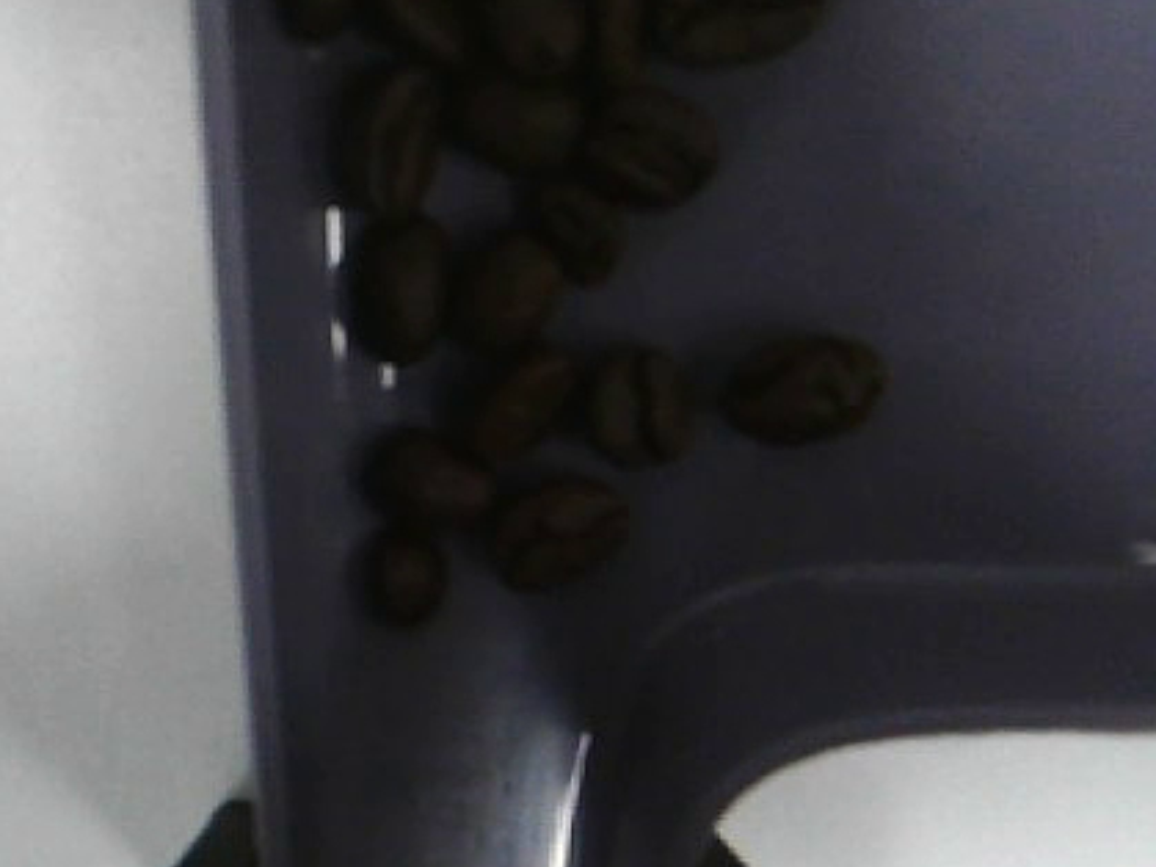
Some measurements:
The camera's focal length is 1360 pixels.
What's the range from the camera to the coffee bean near [804, 390]? Use a full sentence. Answer: From where the picture was taken, the coffee bean near [804, 390] is about 4.8 inches away.
how long is the thing, the coffee bean near [804, 390]
Use a full sentence. Answer: The real-world length of the coffee bean near [804, 390] comes to approximately 0.6 inches.
